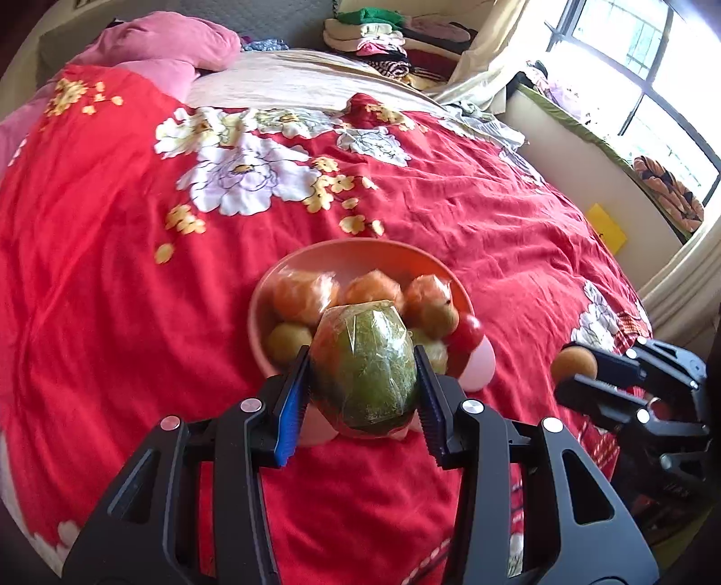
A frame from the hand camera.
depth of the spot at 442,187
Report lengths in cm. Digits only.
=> 30.2
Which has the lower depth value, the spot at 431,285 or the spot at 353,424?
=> spot at 353,424
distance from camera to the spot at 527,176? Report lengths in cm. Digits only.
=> 45.0
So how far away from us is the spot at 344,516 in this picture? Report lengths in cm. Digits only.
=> 11.5
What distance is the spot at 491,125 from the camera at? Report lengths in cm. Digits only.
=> 117.6
